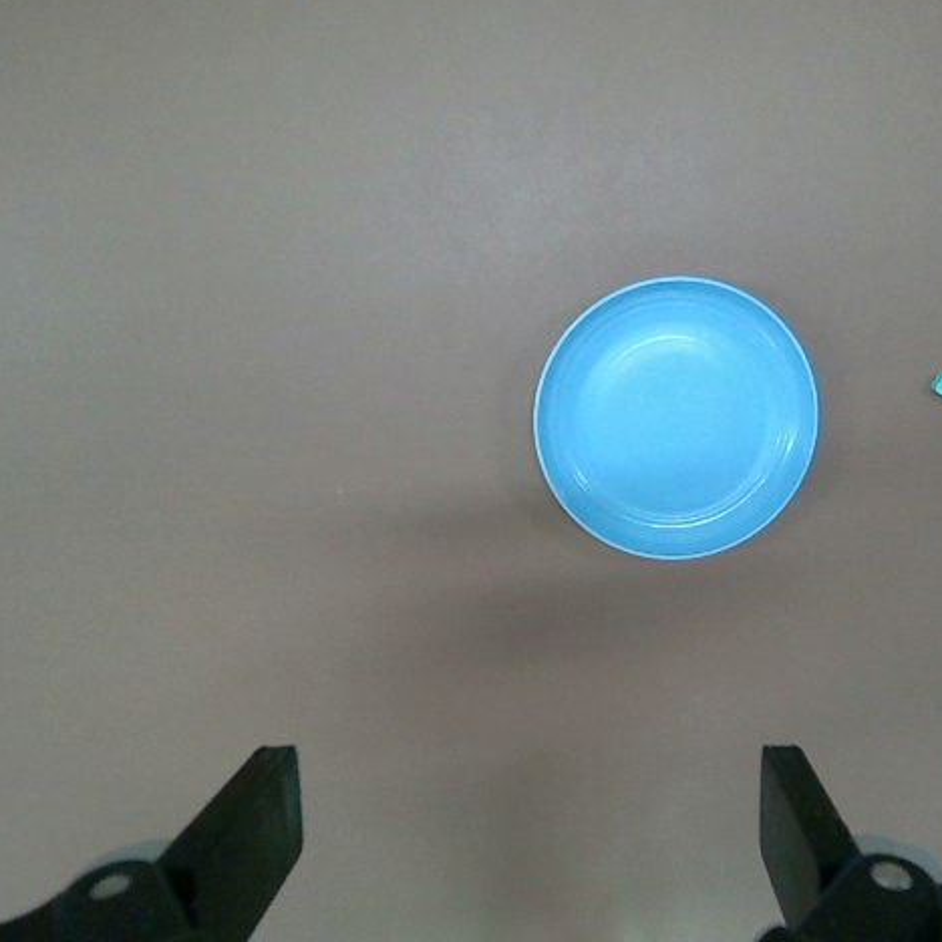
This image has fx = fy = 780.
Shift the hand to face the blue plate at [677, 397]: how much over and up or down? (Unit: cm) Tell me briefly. 7.7 cm to the right and 7.7 cm up, roughly.
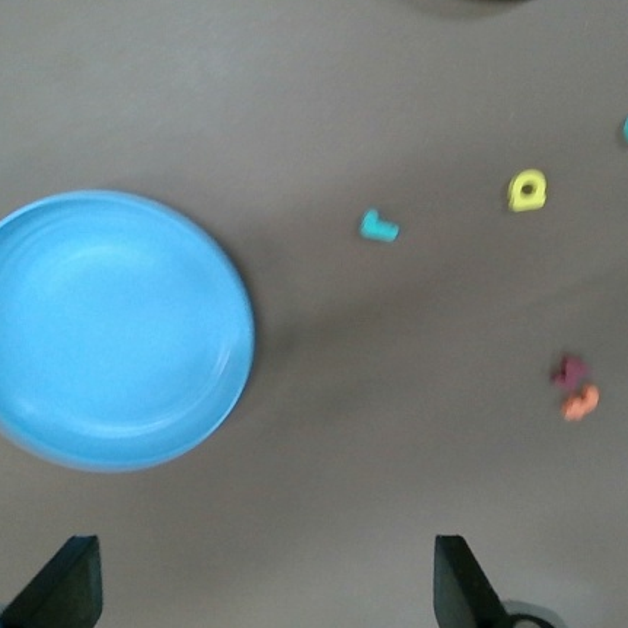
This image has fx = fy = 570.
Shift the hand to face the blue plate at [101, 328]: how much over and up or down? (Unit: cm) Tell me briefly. 13.4 cm to the left and 4.5 cm up, roughly.
